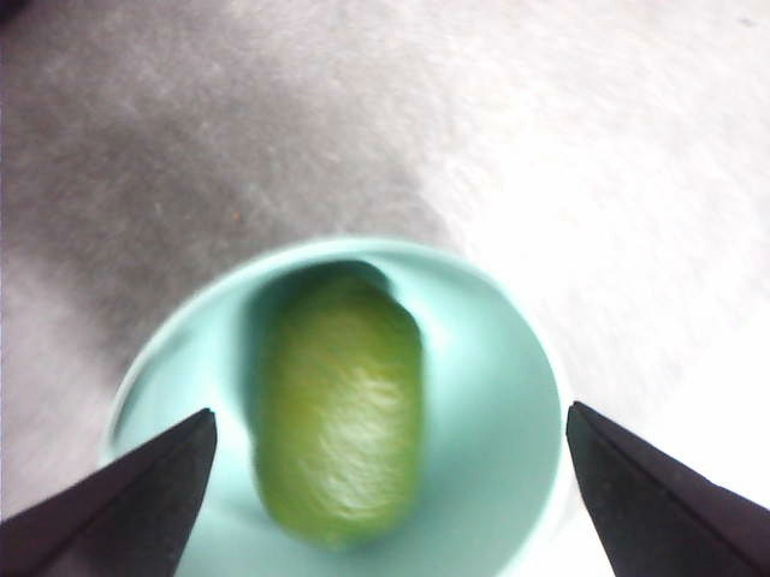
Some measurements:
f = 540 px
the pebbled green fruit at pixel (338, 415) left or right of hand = left
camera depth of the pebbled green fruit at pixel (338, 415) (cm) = 14.3
